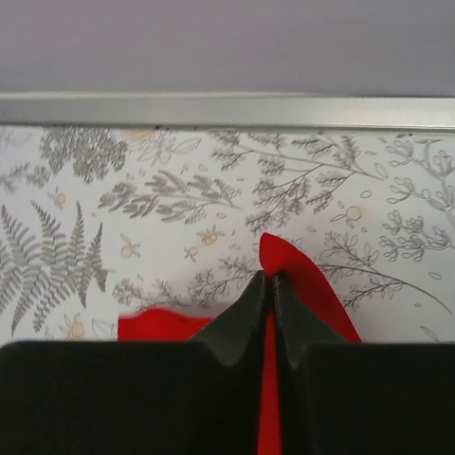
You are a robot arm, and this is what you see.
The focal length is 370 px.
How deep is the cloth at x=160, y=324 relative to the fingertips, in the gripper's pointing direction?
1.1 inches
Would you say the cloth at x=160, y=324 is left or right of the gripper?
Left
